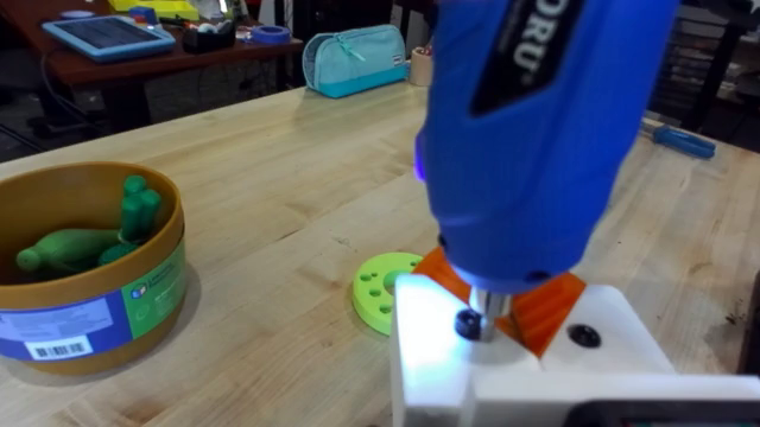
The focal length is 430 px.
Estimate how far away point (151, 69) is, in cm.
108.1
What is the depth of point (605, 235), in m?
0.481
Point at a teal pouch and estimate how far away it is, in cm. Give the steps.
Position in the image: (355, 59)
Edges: (350, 30), (359, 91)
Size in pixels = sqrt((359 - 350)**2 + (91 - 30)**2) = 62 px
Actual size ~ 10.2 cm
Distance = focal length * actual size / size in pixels = 430 * 10.2 / 62 = 70.7 cm
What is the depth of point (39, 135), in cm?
193.8
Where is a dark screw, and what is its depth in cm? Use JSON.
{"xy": [468, 323], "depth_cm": 11.9}
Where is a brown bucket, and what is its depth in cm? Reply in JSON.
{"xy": [71, 320], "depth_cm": 25.6}
